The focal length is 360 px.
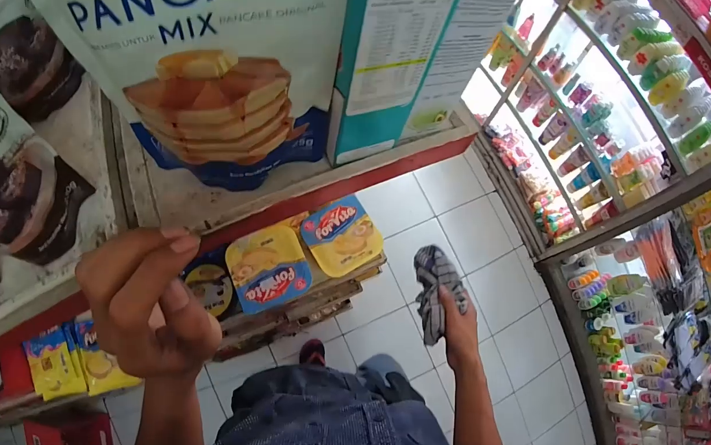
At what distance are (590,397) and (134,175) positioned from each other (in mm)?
1948

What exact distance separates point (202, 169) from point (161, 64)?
8.0 centimetres

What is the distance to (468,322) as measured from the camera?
0.553 m

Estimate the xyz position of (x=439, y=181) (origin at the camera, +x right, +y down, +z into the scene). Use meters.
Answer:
(0.385, -0.192, 1.597)

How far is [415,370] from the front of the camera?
1259 millimetres

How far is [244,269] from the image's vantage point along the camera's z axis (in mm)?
489

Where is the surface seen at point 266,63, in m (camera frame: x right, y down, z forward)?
(-0.034, -0.064, 0.128)

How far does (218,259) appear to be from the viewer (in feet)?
1.710

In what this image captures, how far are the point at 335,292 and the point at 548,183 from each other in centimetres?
110.7

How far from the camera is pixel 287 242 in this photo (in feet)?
1.653

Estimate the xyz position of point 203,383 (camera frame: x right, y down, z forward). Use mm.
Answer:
(-635, 677, 1288)

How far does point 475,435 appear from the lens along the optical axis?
42.2cm

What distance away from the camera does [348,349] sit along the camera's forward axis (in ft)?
4.457

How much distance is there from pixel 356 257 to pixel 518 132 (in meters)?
1.314

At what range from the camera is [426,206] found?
5.109ft

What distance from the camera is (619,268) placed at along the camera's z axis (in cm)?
146.5
